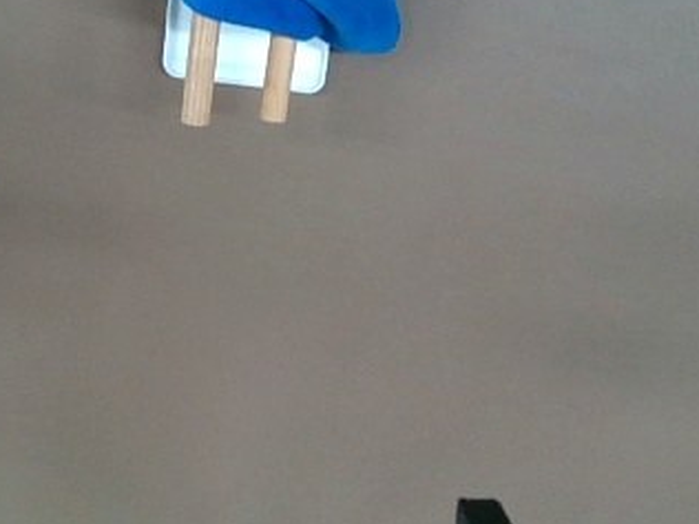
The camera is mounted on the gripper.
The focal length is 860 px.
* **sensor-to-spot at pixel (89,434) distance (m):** 0.632
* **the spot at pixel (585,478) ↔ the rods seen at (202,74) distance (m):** 0.443
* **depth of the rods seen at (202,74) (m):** 0.419
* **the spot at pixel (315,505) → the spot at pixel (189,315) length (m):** 0.183
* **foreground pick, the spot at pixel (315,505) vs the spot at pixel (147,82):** spot at pixel (147,82)
